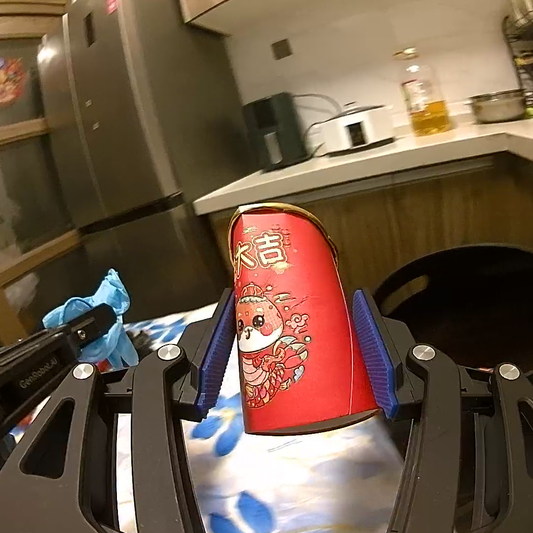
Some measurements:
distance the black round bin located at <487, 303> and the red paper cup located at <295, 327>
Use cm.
approx 36.0 cm
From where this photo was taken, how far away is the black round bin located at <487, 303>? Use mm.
Around 334 mm.
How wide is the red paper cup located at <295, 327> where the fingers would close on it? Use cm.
About 4.2 cm.
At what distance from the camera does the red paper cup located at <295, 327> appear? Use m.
Maybe 0.095 m.
